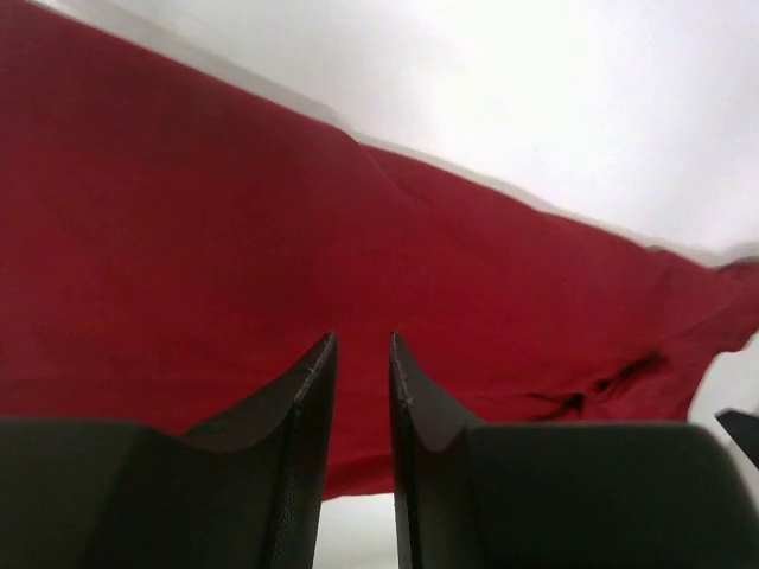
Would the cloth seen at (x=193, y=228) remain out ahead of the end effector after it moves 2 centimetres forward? yes
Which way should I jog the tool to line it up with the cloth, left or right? left
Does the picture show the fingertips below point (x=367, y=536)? no
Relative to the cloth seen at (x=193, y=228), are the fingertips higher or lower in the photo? lower
